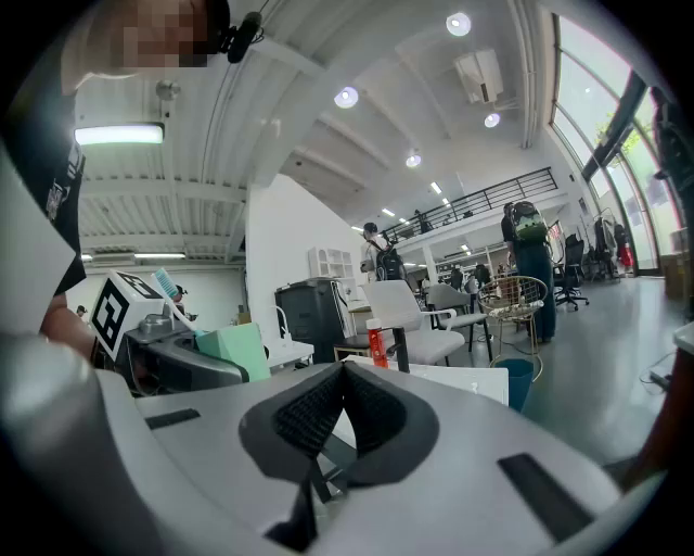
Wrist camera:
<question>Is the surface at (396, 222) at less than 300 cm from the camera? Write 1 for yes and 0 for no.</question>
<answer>0</answer>
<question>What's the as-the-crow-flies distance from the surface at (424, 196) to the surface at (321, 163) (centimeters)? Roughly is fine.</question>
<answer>Looks like 419 cm.</answer>
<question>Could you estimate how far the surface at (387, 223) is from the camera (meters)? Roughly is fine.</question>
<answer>Looks like 6.86 m.</answer>
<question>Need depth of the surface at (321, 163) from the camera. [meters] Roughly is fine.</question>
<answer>Estimated at 4.85 m.</answer>
